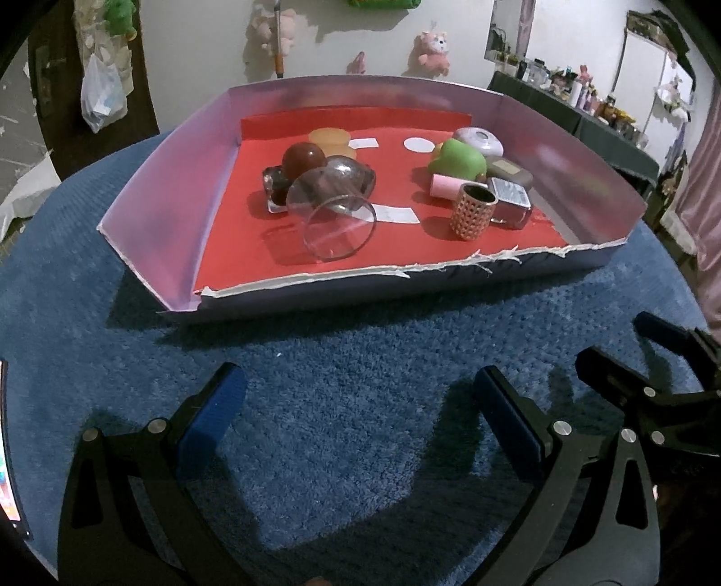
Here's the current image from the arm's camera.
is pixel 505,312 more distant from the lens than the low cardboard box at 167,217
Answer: yes
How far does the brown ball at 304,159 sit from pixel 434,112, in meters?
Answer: ~0.205 metres
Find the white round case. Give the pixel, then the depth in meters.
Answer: 478,140, 0.224 metres
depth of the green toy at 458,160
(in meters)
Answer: ~0.183 metres
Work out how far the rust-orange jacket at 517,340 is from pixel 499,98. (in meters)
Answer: No rust-orange jacket in view, so I can't say.
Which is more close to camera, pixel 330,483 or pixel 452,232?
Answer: pixel 330,483
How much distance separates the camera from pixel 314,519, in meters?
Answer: ~0.078 metres
